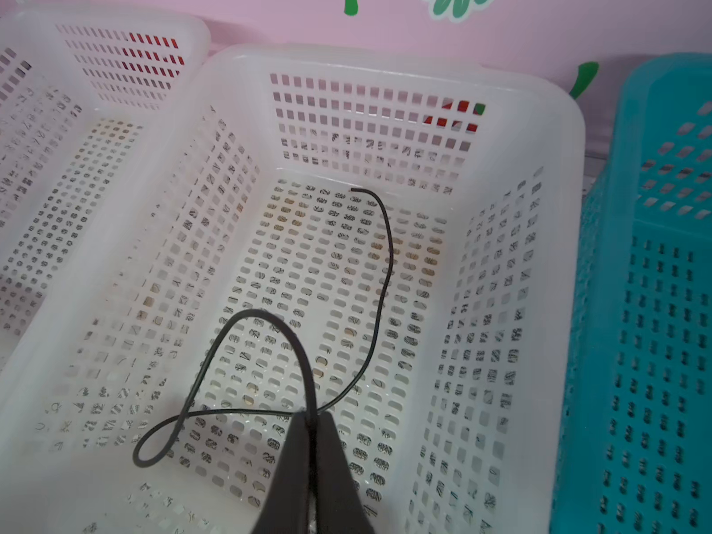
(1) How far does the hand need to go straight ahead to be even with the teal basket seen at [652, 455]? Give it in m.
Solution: 0.062m more.
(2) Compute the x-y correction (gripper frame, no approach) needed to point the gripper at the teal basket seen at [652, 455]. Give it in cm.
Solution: Move the gripper 22.1cm to the right and 10.5cm down.
